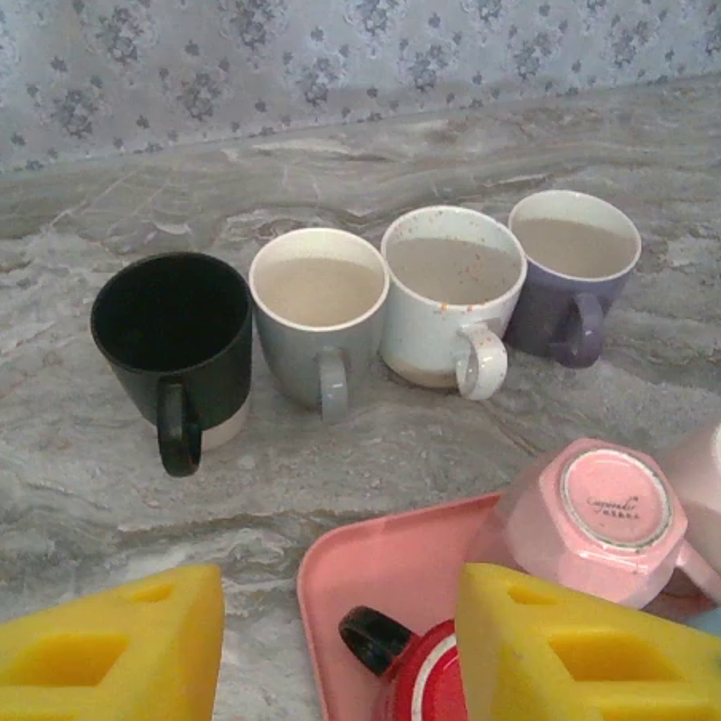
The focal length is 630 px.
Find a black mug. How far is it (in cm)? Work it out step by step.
Pixel: (171, 318)
Edges: (142, 260), (235, 429)
Apparent size = √((235 − 142)² + (429 − 260)²) = 193 px
Real size ≈ 11.6 cm
Distance from the camera = focal length × real size / apparent size = 630 × 11.6 / 193 = 37.9 cm
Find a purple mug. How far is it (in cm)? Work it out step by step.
Pixel: (583, 246)
Edges: (534, 353), (588, 195)
Apparent size = √((588 − 534)² + (353 − 195)²) = 167 px
Real size ≈ 11.5 cm
Distance from the camera = focal length × real size / apparent size = 630 × 11.5 / 167 = 43.4 cm
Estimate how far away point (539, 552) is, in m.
0.27
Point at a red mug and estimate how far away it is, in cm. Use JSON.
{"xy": [420, 709], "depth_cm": 23.9}
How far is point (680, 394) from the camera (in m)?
0.43
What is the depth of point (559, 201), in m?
0.43
